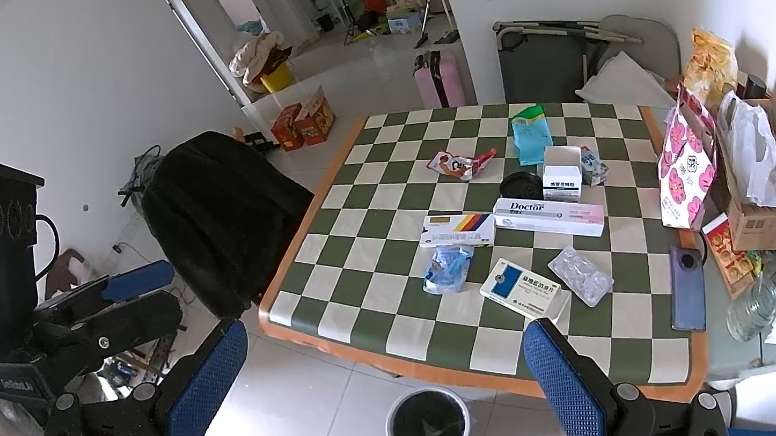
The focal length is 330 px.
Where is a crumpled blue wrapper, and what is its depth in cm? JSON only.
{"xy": [447, 268], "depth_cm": 58.7}
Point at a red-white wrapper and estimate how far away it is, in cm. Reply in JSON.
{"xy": [460, 165], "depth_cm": 76.1}
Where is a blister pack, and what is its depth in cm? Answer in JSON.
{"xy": [579, 275], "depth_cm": 50.6}
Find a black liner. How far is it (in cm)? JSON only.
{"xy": [428, 423], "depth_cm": 97.9}
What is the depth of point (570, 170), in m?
0.563
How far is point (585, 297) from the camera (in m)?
0.479
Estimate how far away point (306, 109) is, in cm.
227.3
